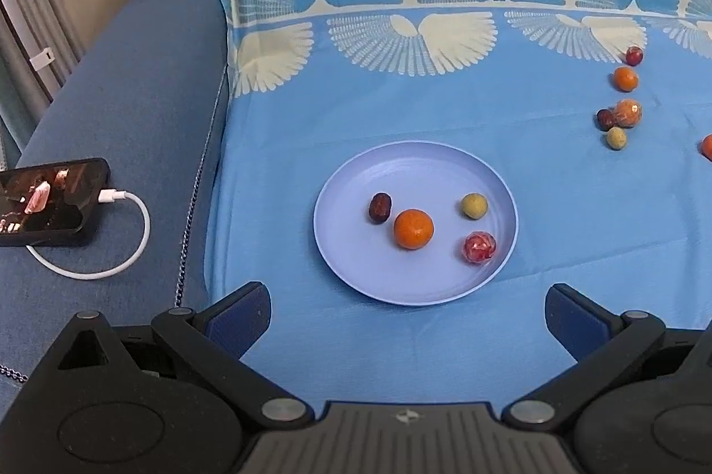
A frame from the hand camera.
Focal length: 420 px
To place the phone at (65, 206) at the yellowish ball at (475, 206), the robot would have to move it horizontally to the right in the image.
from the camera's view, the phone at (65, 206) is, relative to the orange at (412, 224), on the left.
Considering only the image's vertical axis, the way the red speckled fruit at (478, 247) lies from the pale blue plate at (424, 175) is down.
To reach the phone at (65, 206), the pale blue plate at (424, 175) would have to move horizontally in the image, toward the left.
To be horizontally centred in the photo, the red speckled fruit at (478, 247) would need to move left.
